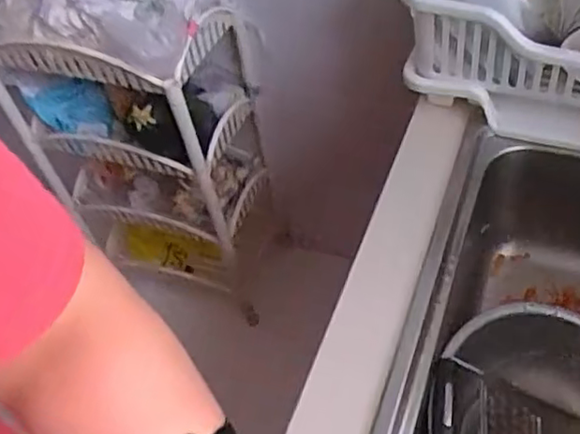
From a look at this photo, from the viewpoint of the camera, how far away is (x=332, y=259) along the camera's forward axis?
162.4 cm

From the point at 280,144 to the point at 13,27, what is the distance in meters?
0.571

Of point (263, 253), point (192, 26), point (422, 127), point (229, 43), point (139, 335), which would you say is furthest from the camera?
point (263, 253)

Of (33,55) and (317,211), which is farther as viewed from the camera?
(317,211)

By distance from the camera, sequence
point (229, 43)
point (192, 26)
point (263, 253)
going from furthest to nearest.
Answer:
point (263, 253) → point (229, 43) → point (192, 26)

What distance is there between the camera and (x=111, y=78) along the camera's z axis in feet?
3.616

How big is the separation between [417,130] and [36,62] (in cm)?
68.9

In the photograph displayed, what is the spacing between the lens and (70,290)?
0.332m

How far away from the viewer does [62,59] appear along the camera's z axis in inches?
43.91

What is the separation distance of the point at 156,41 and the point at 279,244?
0.760 meters

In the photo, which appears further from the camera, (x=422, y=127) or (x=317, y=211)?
(x=317, y=211)

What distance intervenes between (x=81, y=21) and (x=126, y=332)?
2.788ft

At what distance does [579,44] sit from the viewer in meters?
0.684

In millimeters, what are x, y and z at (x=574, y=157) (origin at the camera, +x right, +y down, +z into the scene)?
(377, -78, 775)

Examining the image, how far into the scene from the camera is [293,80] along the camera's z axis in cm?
131.7

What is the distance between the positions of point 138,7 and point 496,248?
68.8 centimetres

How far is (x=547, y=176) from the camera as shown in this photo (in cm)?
80.7

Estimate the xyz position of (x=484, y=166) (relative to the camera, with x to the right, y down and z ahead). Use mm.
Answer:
(274, -70, 842)

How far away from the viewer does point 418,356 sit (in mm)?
648

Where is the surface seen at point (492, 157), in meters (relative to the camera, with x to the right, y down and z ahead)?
(0.280, -0.082, 0.828)

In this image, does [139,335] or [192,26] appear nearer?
[139,335]

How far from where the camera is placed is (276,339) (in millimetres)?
1601

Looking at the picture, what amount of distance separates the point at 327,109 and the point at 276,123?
0.544ft
